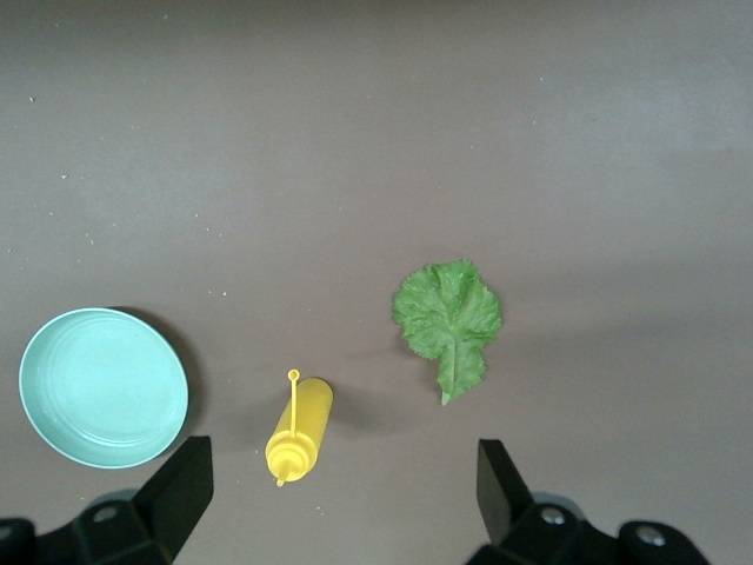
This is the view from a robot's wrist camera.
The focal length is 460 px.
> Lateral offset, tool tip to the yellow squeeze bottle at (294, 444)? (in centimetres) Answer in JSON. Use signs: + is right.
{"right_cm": -6.2}
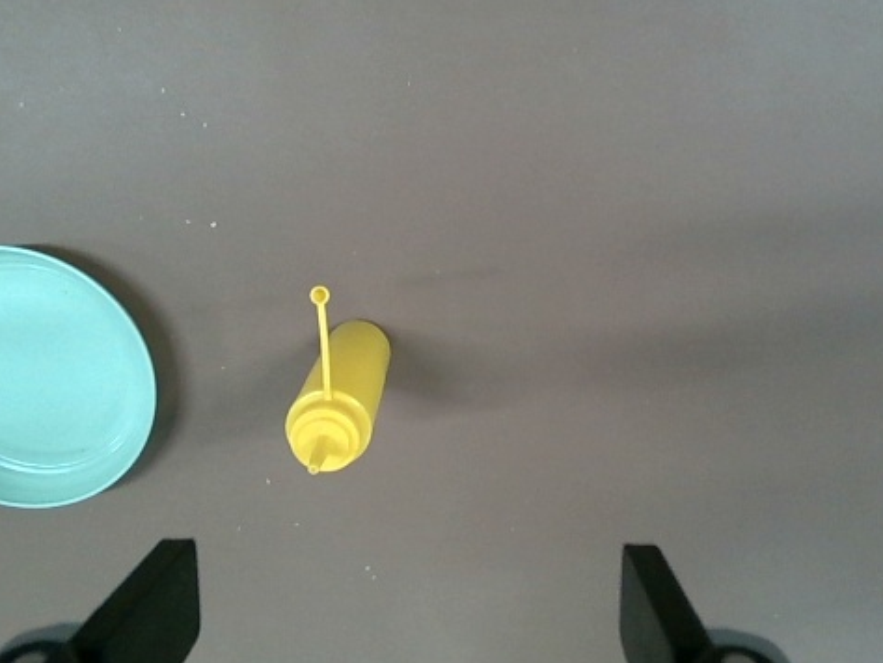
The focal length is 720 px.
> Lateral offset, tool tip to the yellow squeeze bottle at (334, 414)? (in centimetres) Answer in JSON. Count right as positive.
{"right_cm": -5.7}
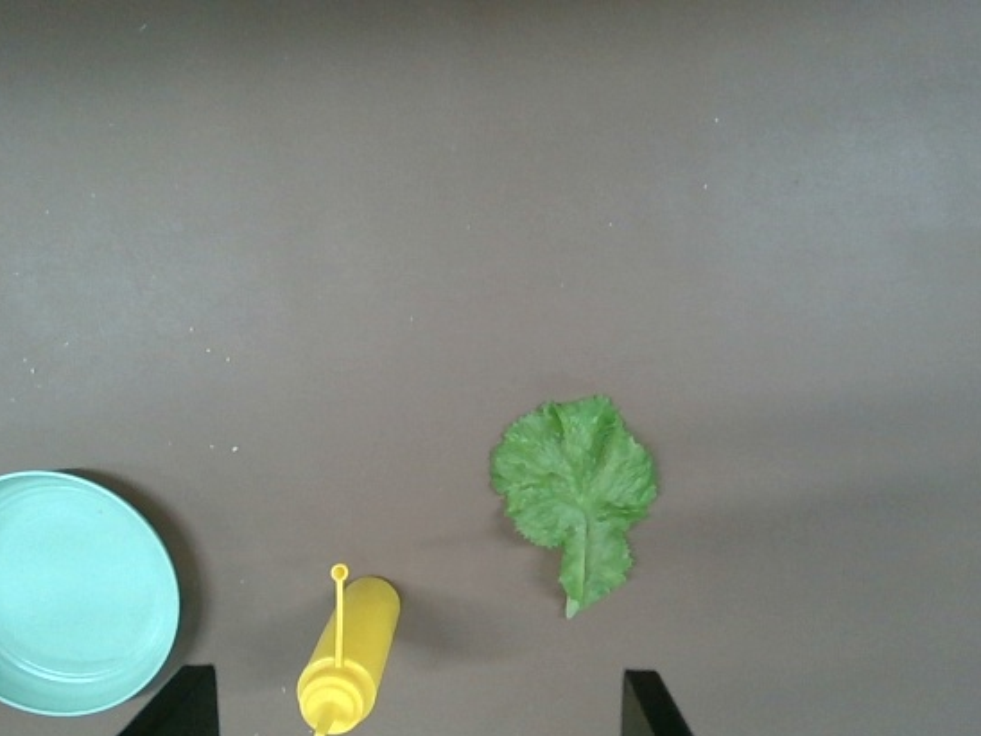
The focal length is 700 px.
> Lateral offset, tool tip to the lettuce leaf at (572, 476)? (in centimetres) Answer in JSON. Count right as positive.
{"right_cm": 8.9}
